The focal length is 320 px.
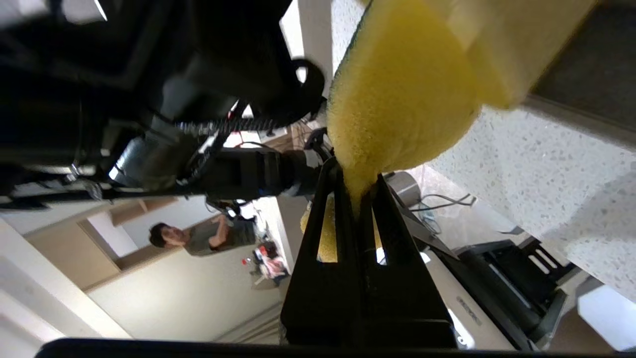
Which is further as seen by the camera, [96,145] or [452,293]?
[452,293]

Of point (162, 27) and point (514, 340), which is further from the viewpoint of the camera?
point (514, 340)

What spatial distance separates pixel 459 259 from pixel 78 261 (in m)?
3.72

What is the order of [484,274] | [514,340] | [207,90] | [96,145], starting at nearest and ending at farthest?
1. [207,90]
2. [96,145]
3. [514,340]
4. [484,274]

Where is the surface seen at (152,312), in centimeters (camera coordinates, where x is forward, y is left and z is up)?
(362.3, 188.8, -154.2)

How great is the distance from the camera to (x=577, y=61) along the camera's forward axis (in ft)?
0.82

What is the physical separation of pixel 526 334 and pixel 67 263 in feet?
12.51

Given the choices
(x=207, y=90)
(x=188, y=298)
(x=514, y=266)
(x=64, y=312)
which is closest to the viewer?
(x=207, y=90)

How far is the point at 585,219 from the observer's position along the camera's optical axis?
8.33 inches

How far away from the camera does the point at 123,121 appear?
0.574 feet

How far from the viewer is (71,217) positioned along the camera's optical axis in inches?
115.71

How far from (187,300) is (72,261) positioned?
1255 millimetres

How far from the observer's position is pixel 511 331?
40.7cm

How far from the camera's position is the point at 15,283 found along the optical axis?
110.32 inches

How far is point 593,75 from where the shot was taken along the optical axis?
0.23 meters

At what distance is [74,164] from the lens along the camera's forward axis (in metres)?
0.17

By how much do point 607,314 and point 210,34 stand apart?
3.892 ft

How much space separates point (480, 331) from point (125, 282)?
12.566 feet

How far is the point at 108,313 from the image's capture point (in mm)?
3382

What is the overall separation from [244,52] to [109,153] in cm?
11.0

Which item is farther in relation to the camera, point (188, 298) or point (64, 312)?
point (188, 298)

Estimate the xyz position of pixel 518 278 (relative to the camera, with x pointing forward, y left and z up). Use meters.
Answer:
(0.602, -0.379, -0.193)

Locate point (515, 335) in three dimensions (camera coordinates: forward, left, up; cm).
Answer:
(40.5, -25.1, -20.3)
